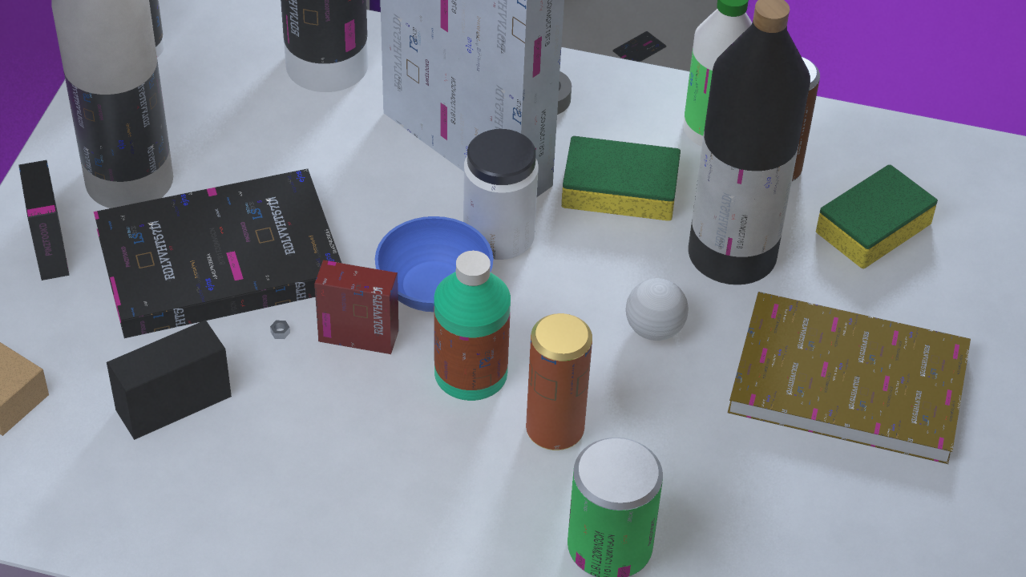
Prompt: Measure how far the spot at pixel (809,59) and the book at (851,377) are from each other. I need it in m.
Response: That's roughly 1.83 m.

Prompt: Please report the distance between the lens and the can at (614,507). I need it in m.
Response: I'd say 1.61 m.

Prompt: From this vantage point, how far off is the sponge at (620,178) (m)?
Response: About 1.97 m.

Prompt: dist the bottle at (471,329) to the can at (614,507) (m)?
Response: Around 0.23 m.

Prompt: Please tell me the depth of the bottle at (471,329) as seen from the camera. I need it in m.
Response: Roughly 1.74 m.

